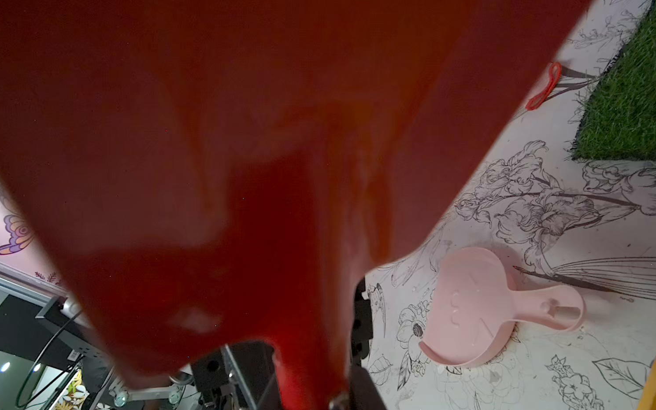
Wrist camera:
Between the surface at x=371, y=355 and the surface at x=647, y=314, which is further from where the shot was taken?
The surface at x=371, y=355
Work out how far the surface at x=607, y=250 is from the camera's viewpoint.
28.7 cm
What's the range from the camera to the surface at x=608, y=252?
28.6 cm
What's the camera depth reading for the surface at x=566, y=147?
37.8 cm
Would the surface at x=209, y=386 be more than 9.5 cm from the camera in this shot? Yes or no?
Yes
